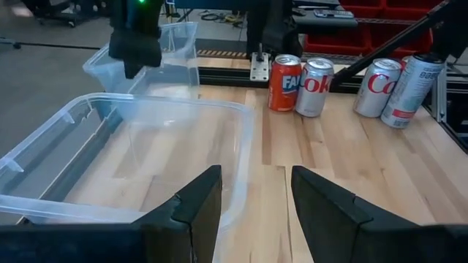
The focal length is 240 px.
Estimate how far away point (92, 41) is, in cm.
327.8
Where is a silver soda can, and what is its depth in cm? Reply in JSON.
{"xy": [425, 65], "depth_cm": 43.8}
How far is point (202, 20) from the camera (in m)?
3.93
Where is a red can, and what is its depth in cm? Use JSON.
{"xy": [287, 69], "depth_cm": 49.2}
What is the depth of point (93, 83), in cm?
240.4
